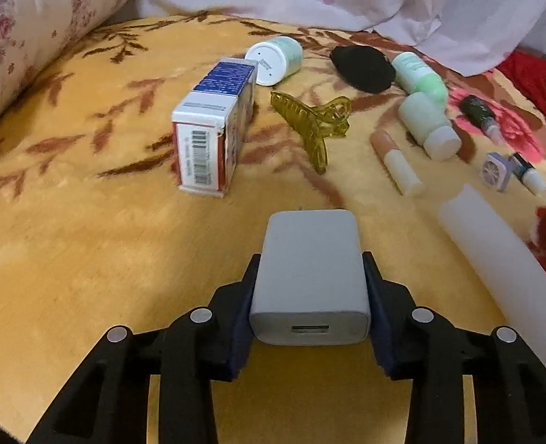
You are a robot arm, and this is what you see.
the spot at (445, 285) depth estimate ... 0.12 meters.
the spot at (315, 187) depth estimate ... 0.18 meters.
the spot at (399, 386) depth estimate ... 0.09 meters.
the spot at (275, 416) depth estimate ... 0.09 meters.
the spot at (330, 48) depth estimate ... 0.39 meters.
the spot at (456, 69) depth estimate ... 0.41 meters.
